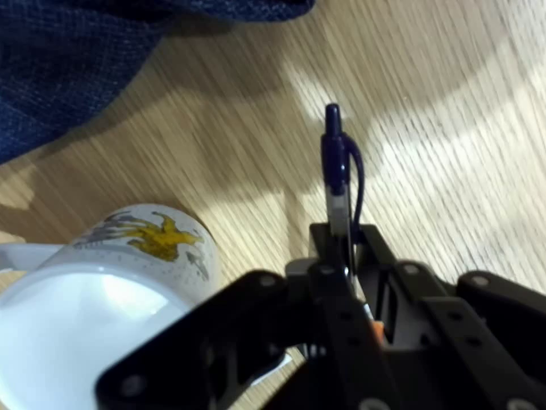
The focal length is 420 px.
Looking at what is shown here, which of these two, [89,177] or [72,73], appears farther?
[89,177]

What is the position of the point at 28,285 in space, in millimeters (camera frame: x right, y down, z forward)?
(-94, 31, 158)

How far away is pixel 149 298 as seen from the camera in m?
0.231

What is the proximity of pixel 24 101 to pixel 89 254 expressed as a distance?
89 millimetres

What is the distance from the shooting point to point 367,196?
9.13 inches

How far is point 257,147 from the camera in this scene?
0.221m

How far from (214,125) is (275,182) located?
45 mm

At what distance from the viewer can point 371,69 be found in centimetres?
20.7

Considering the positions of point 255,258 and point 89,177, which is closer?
point 89,177

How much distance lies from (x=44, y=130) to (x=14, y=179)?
0.044m

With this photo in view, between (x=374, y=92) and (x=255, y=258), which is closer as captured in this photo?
(x=374, y=92)

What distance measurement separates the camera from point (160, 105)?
21.3 centimetres

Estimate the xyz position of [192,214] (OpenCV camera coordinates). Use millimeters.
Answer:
(-46, 5, 236)

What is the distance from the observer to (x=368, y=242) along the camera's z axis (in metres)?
0.152

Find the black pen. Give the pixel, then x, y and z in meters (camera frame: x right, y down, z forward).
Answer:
[336, 154], at (0.023, -0.019, 0.153)

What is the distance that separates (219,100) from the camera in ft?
0.696

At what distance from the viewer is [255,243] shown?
243 mm

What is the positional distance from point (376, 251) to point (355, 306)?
1.79 inches
